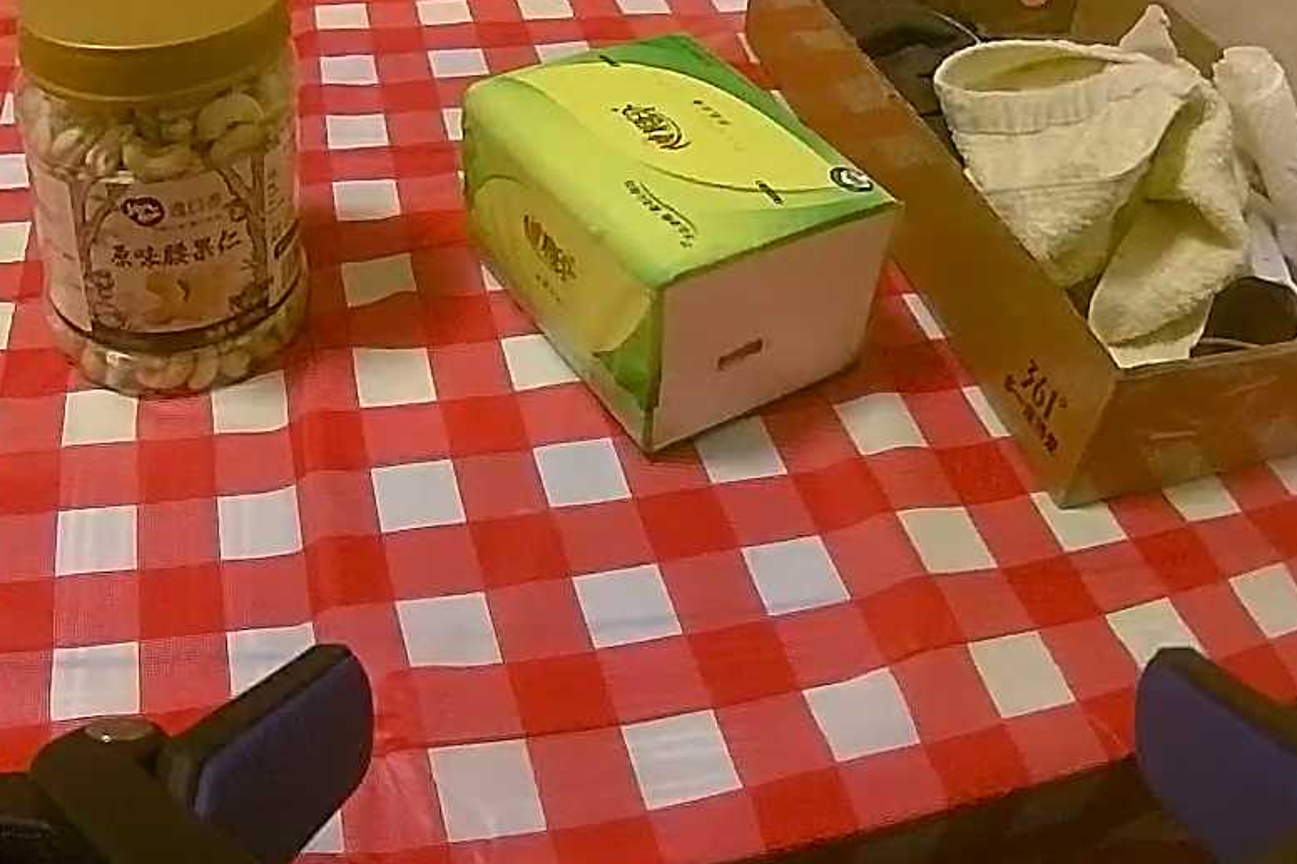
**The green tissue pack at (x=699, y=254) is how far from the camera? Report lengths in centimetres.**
36.4 cm

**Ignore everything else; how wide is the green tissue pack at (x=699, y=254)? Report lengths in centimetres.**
14.6 cm

